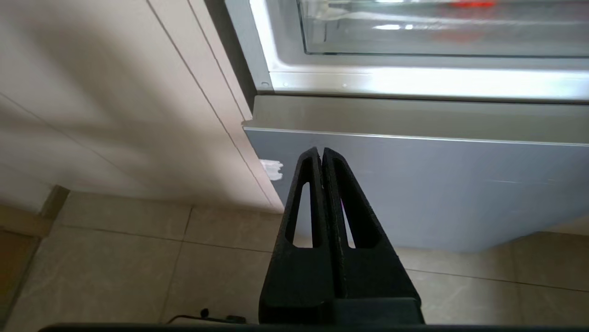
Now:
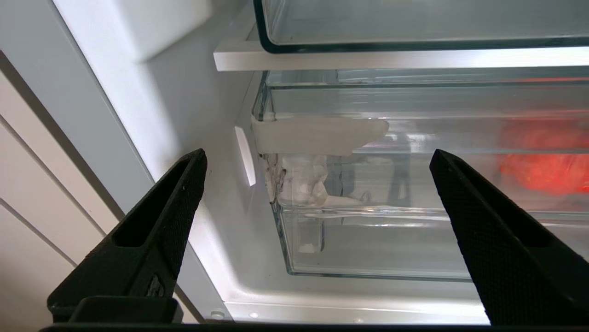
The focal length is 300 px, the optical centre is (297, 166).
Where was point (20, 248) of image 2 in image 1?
[147, 53]
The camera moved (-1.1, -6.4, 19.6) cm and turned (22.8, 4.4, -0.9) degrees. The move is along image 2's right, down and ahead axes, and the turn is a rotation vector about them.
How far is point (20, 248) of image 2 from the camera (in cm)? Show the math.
Same point in image 1: (147, 53)
Lens distortion: small
Corrected for the turn = (147, 53) rotated by (-22.8, -4.4, 0.9) degrees = (129, 173)
Disparity in x = 129 − 20 = 109 px
Pixels from centre = 129 − 297 = -168 px
Depth = (focal length × move right − pixels from centre × move ahead) ÷ disparity = (300 × (-1.1) − (-168) × 19.6) ÷ 109 = (-330 − (-3292.8)) ÷ 109 = 2962.8 ÷ 109 = 27.2 cm
